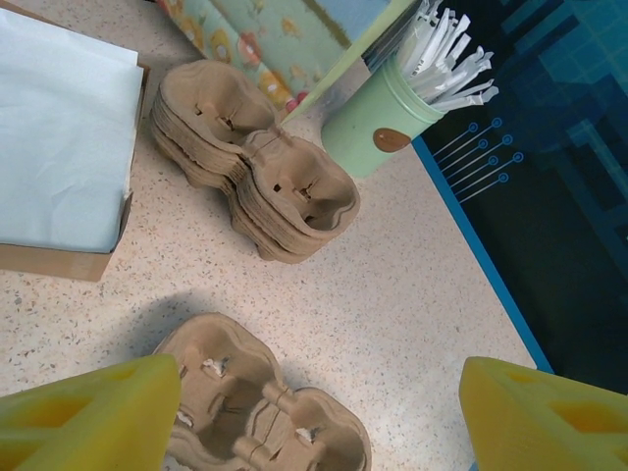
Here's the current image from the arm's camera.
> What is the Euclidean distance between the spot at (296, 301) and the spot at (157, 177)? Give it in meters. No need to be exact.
0.20 m
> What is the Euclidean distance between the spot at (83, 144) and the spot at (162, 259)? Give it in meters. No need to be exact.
0.12 m
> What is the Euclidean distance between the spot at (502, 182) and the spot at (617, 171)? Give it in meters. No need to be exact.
0.17 m
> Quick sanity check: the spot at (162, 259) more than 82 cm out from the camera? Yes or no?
No
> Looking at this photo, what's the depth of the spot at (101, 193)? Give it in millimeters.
303 mm
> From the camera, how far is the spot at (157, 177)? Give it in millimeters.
389 mm
